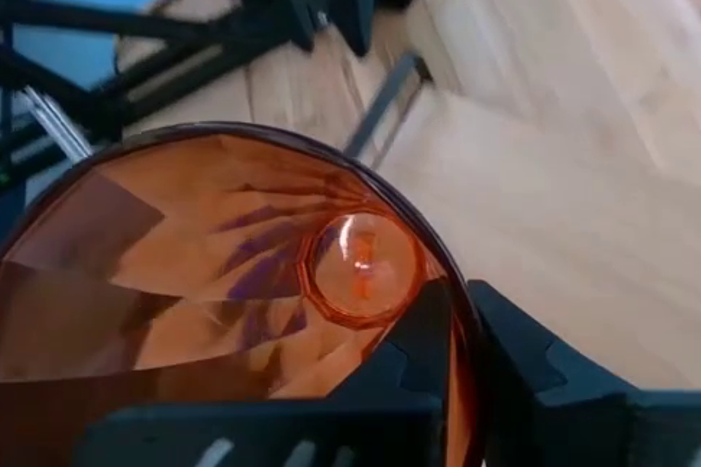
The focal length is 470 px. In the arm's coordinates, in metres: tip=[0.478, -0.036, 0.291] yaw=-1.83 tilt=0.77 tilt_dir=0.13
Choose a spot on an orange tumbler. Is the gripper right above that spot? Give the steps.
Orange tumbler: pixel (219, 300)
Where the gripper would land: (555, 361)
Gap right in the picture ≈ -0.069 m
Gap up in the picture ≈ 0.003 m
Picture right, in the arm's axes = (cos(yaw), sin(yaw)) = (cos(-1.83), sin(-1.83)) = (-0.256, -0.967)
Picture up, in the arm's axes = (-sin(yaw), cos(yaw)) = (0.967, -0.256)
Move = gap right · picture right + gap up · picture up = -0.069 · (-0.256, -0.967) + 0.003 · (0.967, -0.256) = (0.021, 0.066) m
Target = tip + move = (0.478, -0.036) + (0.021, 0.066) = (0.499, 0.030) m
Length of the move = √(0.021² + 0.066²) = 0.069 m
Lined up (within 0.02 m)? 0.069 ≥ 0.02, so no
